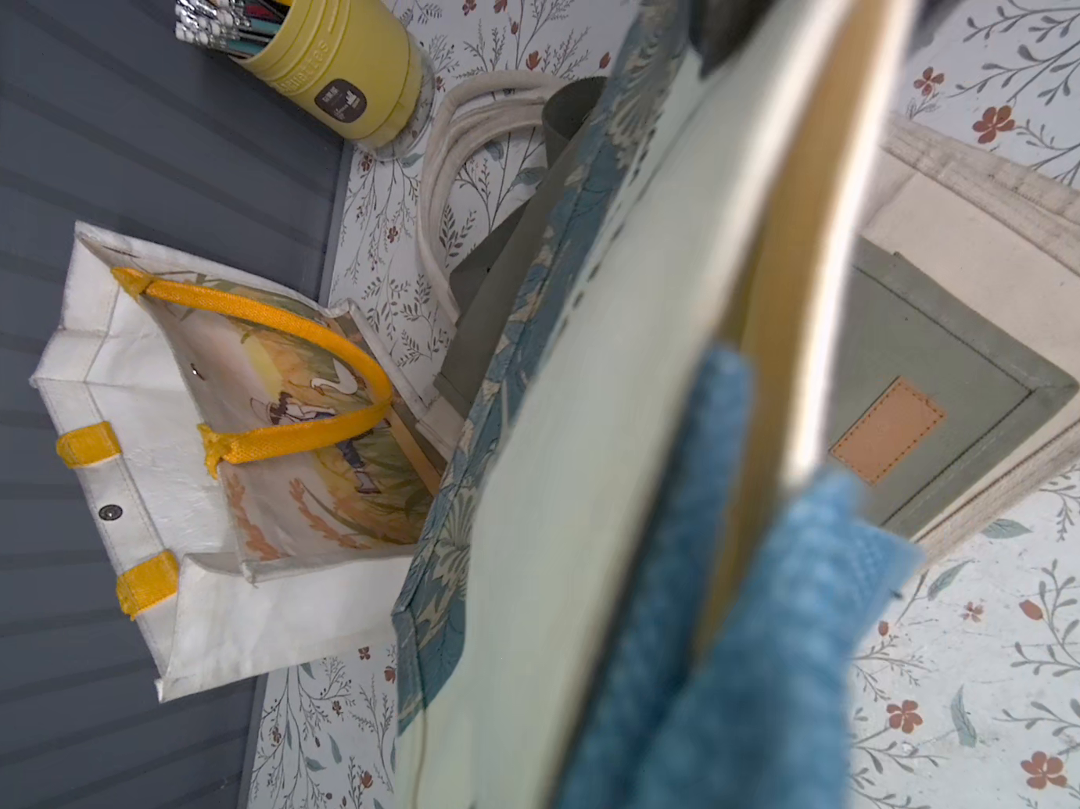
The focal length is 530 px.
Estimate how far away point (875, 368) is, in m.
0.286
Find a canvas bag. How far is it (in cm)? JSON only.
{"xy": [260, 552], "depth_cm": 28.3}
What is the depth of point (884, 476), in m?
0.289
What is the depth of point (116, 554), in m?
0.357
